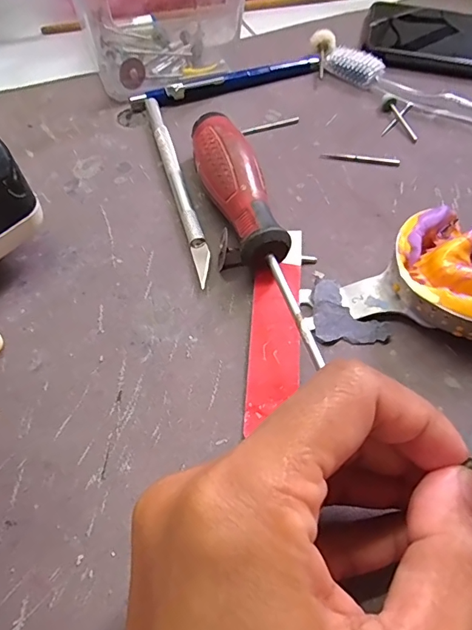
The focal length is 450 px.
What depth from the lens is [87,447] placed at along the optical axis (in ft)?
0.54

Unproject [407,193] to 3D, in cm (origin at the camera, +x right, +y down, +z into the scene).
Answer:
(9.2, -6.5, 24.3)

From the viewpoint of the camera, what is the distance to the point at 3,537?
146 mm

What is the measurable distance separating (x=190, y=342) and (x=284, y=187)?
0.346ft

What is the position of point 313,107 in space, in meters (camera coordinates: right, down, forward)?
(0.048, -0.129, 0.280)

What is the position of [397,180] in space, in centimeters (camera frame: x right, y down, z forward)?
(8.8, -7.4, 24.8)

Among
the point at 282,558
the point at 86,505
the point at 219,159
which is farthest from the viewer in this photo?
the point at 219,159

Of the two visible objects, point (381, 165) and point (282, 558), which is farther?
point (381, 165)

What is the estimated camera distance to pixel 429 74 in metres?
0.30

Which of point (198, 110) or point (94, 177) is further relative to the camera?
point (198, 110)

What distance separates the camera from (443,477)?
0.386ft

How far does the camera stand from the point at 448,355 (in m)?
0.19

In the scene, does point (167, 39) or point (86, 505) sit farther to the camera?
point (167, 39)

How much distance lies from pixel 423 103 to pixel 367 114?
0.03 meters

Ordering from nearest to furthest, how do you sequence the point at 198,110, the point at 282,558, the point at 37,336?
the point at 282,558
the point at 37,336
the point at 198,110

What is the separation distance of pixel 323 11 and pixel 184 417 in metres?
0.34

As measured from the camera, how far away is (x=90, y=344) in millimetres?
186

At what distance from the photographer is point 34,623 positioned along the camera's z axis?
13.4 cm

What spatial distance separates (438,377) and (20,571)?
0.17m

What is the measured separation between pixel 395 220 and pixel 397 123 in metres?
0.08

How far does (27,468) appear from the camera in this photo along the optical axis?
15.9 cm

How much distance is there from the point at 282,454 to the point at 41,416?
0.367ft

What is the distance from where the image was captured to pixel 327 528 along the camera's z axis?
13.3 centimetres
